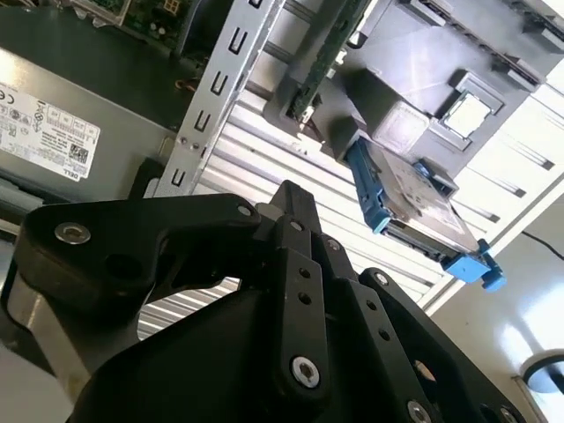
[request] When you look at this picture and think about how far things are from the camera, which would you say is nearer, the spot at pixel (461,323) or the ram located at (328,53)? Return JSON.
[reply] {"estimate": "ram located at (328,53)"}
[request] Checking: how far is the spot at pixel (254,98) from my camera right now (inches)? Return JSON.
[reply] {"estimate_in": 13.6}
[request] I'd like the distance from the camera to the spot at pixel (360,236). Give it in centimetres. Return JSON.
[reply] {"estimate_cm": 43.3}
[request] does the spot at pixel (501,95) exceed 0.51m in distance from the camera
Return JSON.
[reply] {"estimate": false}
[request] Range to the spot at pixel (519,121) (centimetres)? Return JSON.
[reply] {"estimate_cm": 35.5}
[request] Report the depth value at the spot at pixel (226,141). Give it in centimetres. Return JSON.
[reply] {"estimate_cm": 36.9}
